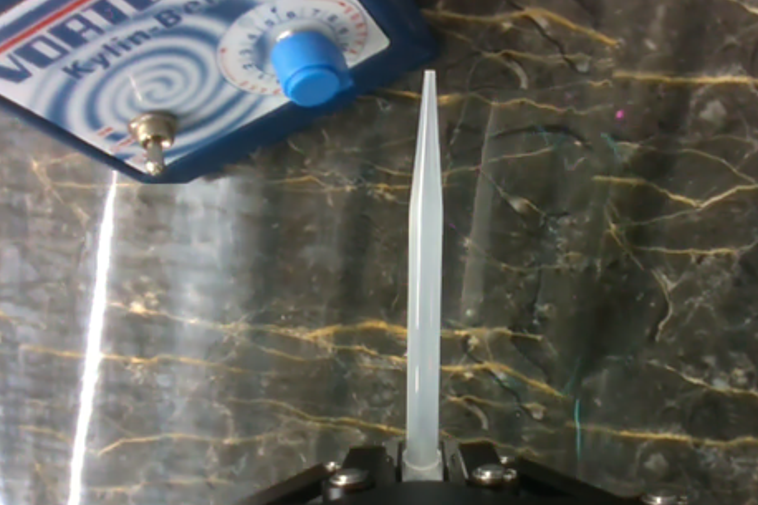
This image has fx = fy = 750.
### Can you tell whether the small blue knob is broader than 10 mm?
yes

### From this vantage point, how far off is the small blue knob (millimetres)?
approx. 232 mm

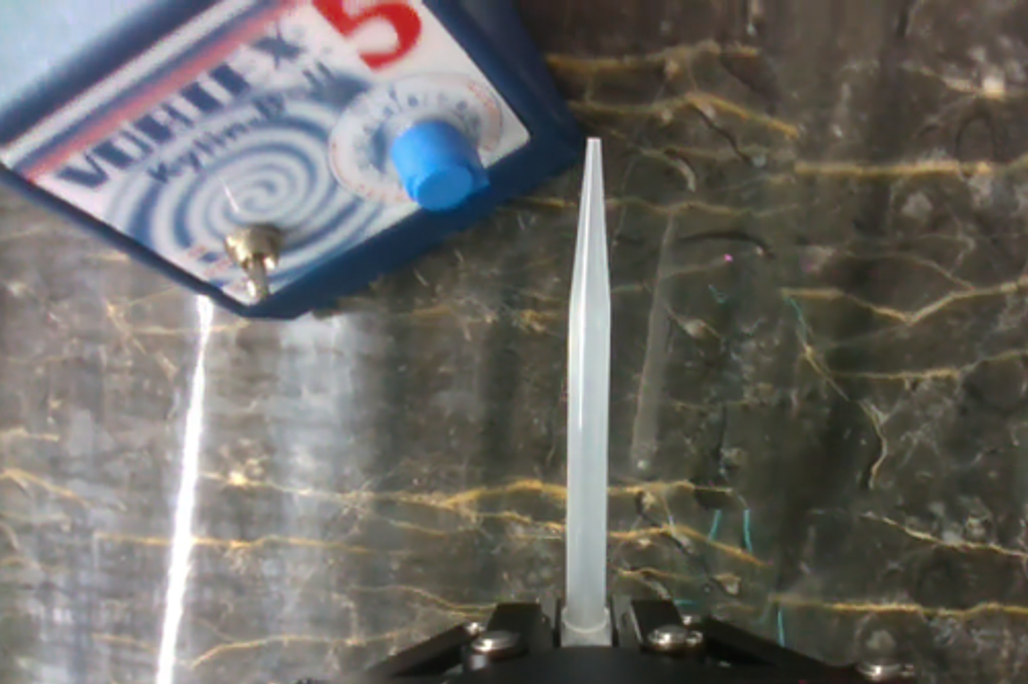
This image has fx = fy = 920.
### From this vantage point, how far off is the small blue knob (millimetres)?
approx. 246 mm

